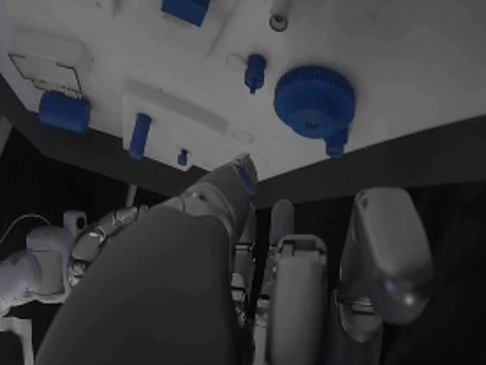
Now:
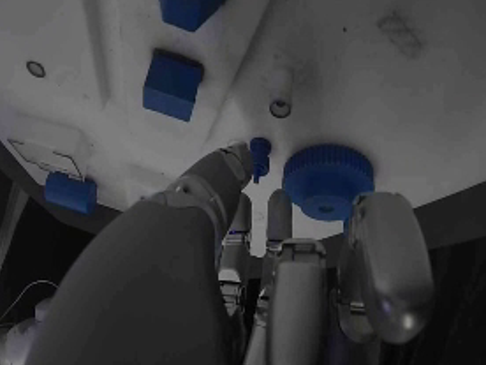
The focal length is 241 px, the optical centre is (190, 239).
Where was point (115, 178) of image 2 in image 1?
[112, 97]
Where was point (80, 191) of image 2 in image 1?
[75, 111]
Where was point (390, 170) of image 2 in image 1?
[370, 97]
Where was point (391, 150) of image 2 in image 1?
[372, 79]
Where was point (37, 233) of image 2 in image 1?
[19, 172]
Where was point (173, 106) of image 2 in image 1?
[188, 11]
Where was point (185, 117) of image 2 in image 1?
[198, 21]
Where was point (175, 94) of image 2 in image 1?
[191, 0]
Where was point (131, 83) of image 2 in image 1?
out of view
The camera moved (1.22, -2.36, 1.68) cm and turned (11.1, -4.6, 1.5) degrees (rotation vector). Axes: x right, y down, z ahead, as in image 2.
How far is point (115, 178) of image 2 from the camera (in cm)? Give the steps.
Same point in image 1: (112, 97)
Lens distortion: too large to triangulate
Depth by eye: about 25.7 cm
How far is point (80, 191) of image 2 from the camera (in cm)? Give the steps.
Same point in image 1: (75, 111)
Lens distortion: too large to triangulate
Depth by eye: about 26.5 cm
